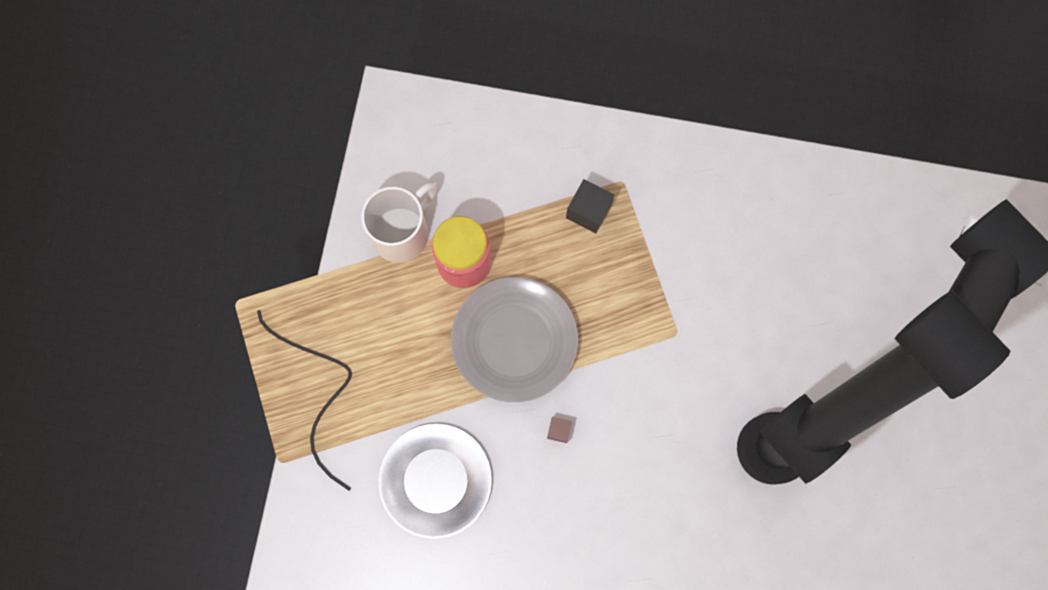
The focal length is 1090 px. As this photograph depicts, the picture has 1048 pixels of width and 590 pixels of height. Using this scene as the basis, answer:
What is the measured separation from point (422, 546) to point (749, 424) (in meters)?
0.465

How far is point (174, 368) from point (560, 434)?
0.992m

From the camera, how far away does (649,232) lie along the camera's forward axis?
1.538 meters

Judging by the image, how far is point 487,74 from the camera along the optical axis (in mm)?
2249

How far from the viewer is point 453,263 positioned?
4.621 ft

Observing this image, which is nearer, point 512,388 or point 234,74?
point 512,388

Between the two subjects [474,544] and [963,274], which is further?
[474,544]

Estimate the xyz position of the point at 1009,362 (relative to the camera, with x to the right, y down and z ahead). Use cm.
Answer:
(67.0, 9.3, 149.9)

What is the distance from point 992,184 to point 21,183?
1.808 m

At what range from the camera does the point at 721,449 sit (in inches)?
58.03

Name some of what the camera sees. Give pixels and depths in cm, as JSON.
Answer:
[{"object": "plate", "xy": [435, 481], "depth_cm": 146.1}, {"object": "jar", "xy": [462, 251], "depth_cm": 141.2}]

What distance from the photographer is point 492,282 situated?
58.95 inches

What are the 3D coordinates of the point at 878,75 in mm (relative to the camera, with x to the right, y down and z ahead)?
(735, -453, 2249)

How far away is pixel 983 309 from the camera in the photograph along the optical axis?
3.472ft

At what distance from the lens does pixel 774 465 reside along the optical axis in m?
1.404

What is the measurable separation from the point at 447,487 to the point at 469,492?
3.1cm

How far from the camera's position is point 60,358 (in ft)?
6.970
